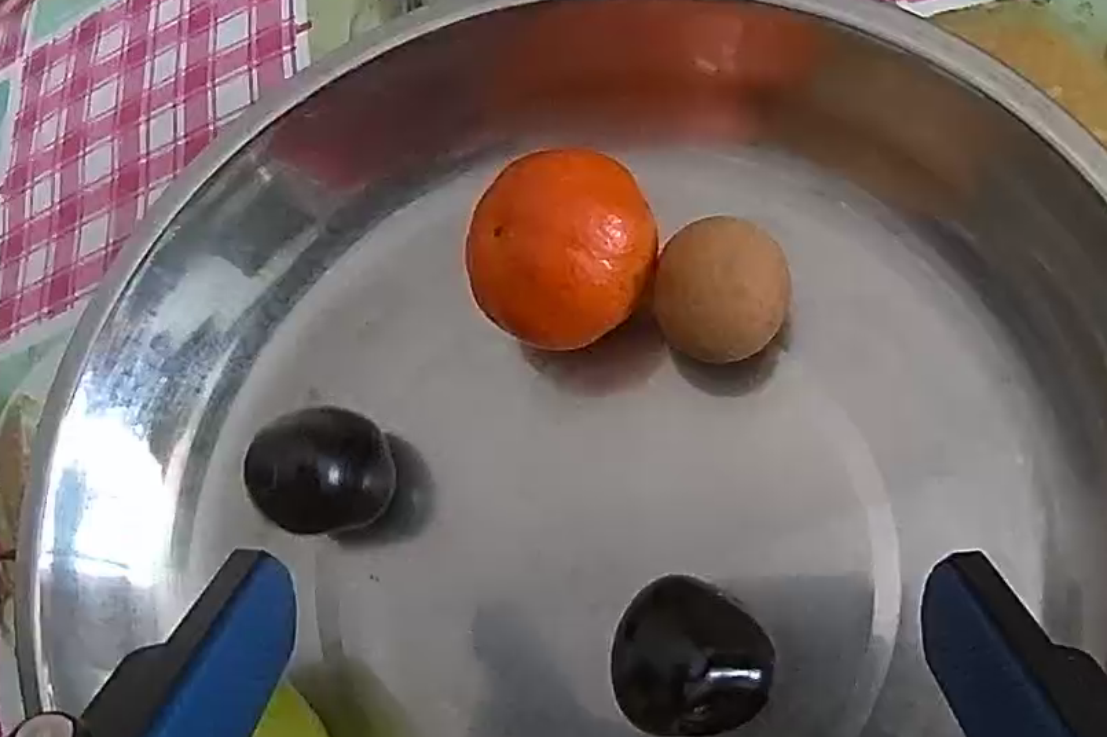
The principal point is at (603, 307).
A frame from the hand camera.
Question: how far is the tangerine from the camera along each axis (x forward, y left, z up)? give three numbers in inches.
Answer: 5.7, 0.3, 0.6

